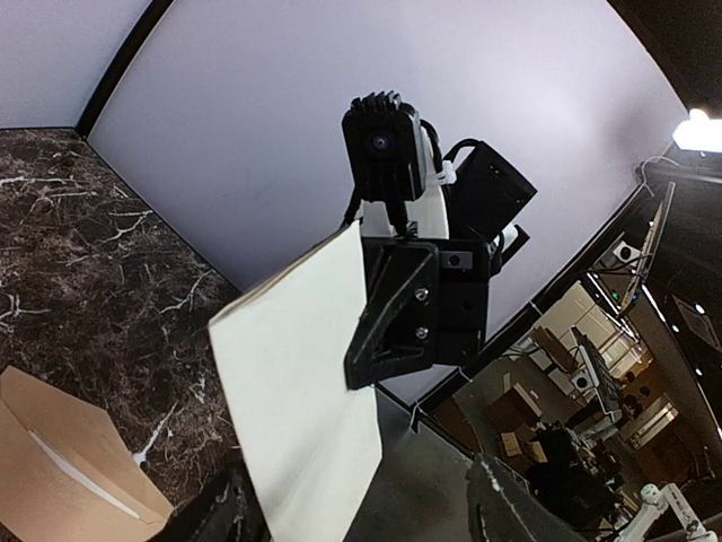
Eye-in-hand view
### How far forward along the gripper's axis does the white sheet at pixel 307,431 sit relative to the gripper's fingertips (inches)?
0.8 inches

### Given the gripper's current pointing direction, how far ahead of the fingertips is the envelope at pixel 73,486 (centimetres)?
8.7 centimetres

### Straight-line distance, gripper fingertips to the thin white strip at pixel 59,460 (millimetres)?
339 millimetres

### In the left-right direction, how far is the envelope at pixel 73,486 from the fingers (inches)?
10.0 inches left

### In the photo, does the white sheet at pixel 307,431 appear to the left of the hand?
yes

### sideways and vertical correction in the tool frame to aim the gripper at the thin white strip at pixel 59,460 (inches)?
10.7 inches left; 6.9 inches down

